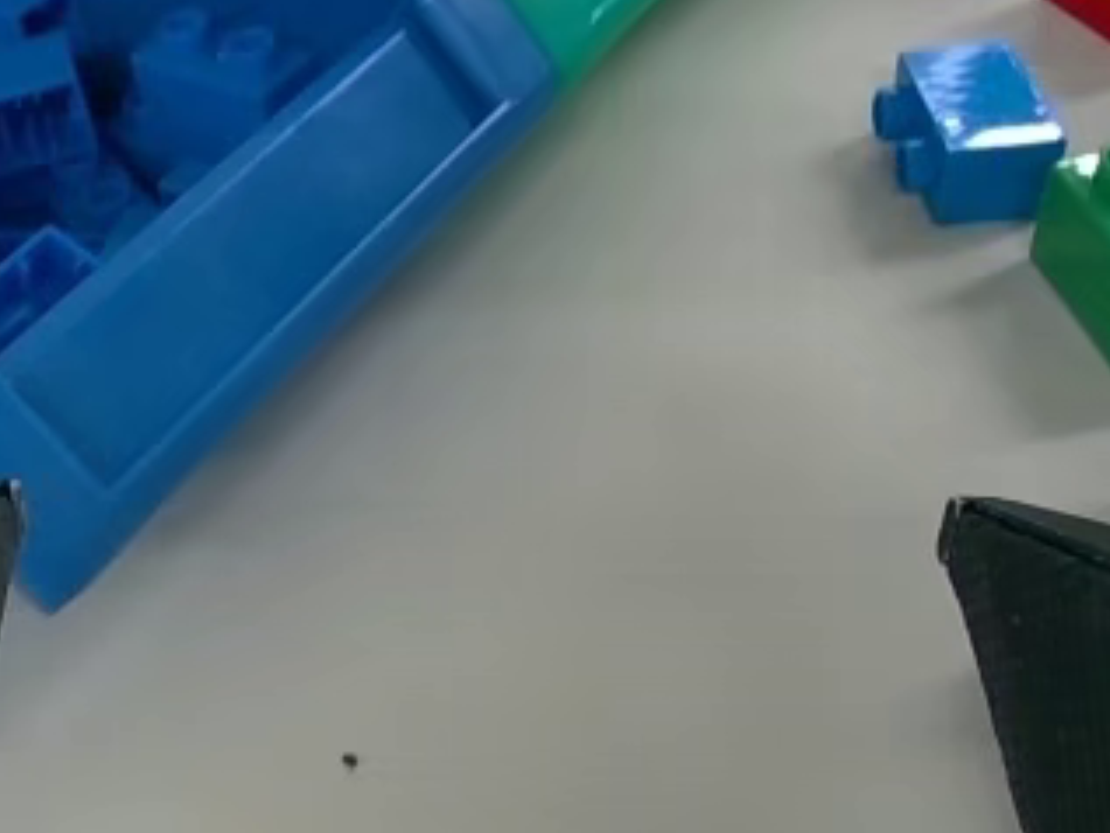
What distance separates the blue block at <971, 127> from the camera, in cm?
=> The camera is 23.1 cm from the blue block at <971, 127>.
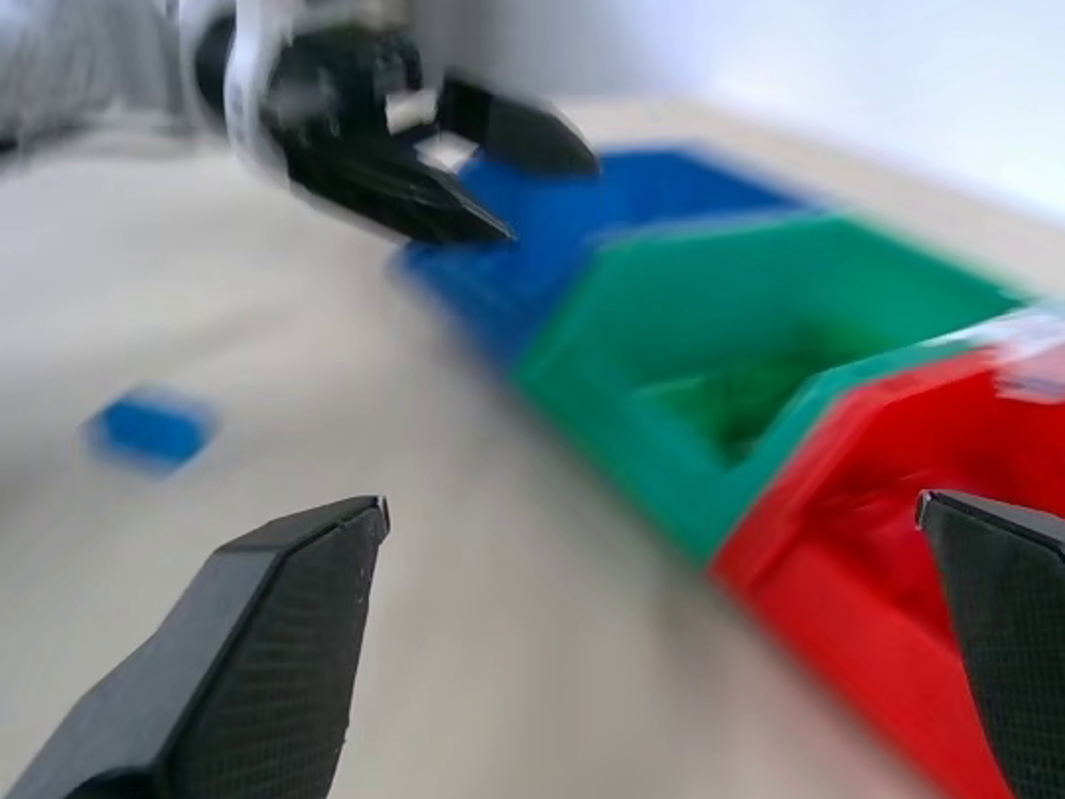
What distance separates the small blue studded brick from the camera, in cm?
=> The camera is 28.9 cm from the small blue studded brick.
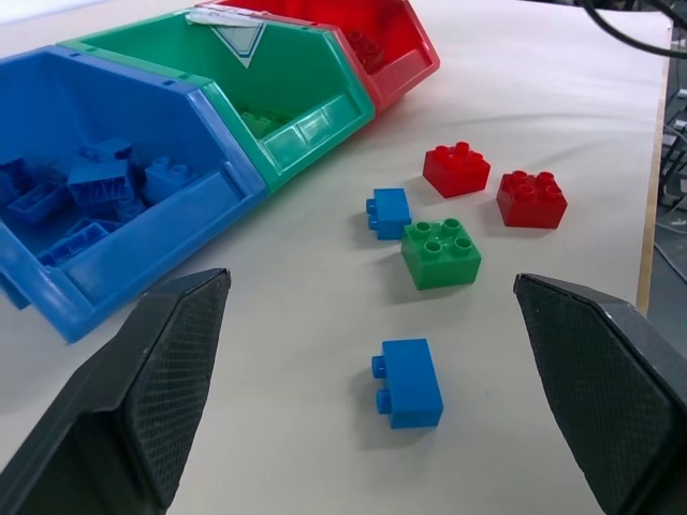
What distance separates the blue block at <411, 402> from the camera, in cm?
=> The camera is 16.0 cm from the blue block at <411, 402>.
